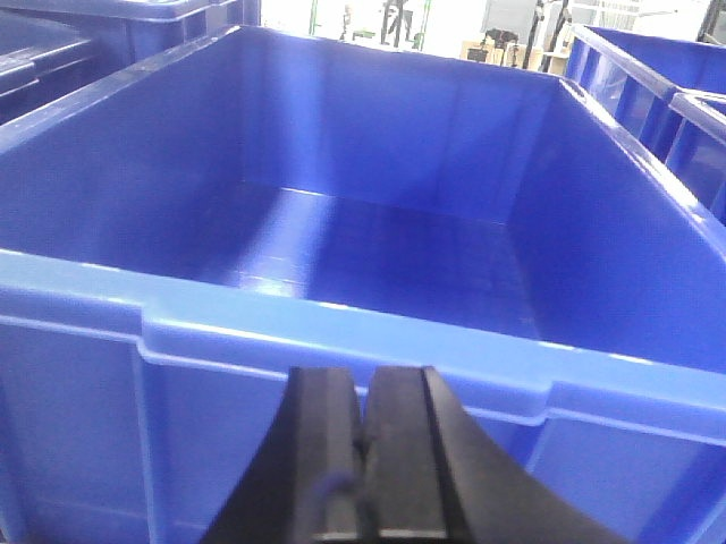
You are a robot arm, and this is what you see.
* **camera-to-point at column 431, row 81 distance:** 580 mm
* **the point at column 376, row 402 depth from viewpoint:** 97 mm
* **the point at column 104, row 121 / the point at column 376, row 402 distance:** 298 mm
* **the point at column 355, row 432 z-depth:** 88 mm
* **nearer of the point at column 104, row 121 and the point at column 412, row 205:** the point at column 104, row 121
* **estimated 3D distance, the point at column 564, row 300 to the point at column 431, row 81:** 277 mm
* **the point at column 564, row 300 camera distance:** 424 mm
